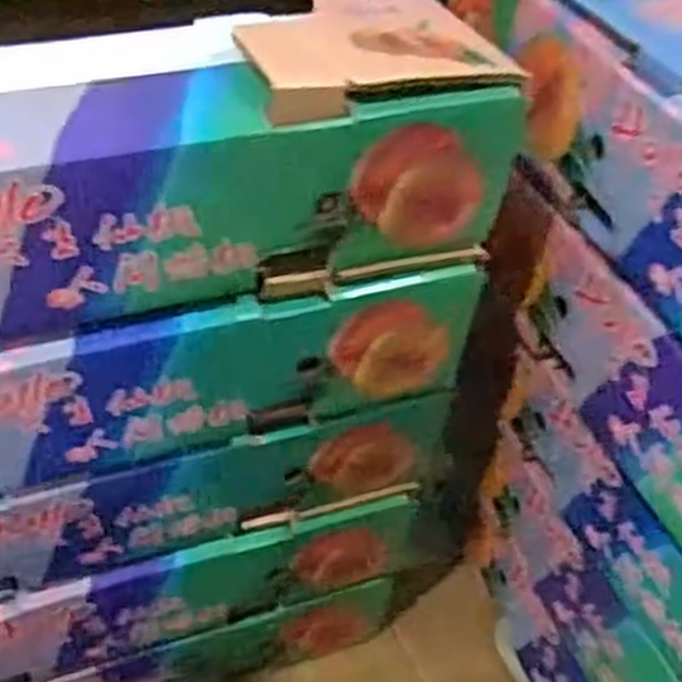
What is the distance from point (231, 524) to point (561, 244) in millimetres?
256

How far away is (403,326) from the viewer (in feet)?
1.81

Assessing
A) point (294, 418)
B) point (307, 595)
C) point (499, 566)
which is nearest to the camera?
point (294, 418)

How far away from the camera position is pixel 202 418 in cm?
52.2

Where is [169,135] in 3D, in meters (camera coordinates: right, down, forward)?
(-0.070, -0.083, 0.408)

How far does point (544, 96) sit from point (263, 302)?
8.09 inches

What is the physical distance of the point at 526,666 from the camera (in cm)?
79.8

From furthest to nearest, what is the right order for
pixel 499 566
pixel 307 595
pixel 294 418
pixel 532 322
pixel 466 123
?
pixel 499 566 > pixel 307 595 > pixel 532 322 > pixel 294 418 > pixel 466 123

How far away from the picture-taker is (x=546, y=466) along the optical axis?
2.265ft

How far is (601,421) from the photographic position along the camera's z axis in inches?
23.11

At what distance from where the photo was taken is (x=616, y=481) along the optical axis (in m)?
0.60

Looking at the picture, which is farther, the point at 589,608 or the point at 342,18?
the point at 589,608

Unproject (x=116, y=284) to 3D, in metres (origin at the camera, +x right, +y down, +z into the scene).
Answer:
(-0.100, -0.025, 0.440)

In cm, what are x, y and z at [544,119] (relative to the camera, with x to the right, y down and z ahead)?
(11.1, -12.2, 57.9)

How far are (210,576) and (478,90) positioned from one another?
0.35m

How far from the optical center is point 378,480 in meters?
0.66

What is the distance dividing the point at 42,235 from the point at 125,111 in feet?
0.20

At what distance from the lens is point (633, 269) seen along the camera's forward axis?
536 millimetres

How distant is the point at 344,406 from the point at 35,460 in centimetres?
17.7

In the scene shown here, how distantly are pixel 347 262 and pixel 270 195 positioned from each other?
0.215ft

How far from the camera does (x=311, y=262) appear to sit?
1.596 ft

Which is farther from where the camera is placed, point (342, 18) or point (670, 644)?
point (670, 644)

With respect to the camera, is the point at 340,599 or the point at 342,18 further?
the point at 340,599
